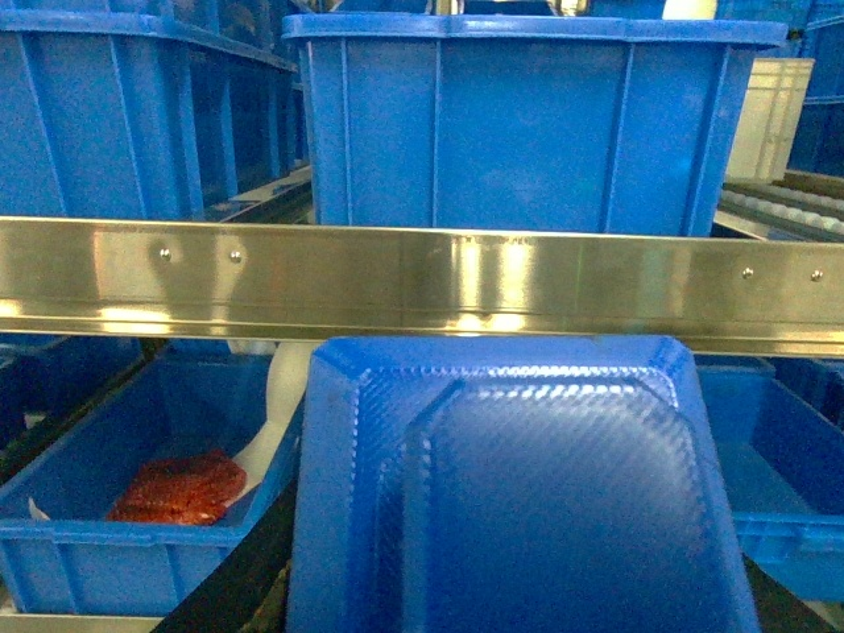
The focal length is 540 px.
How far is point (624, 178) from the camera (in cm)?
39.8
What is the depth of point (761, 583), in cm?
6.7
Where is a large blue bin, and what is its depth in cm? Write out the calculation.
Location: (496, 121)
Opposite edges: (309, 117), (733, 129)
Size in pixels = √((733 − 309)² + (129 − 117)²) = 424 px
Physical size ≈ 30.9 cm
Distance = focal length × physical size ÷ size in pixels = 540 × 30.9 ÷ 424 = 39.4 cm
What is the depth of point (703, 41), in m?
0.358
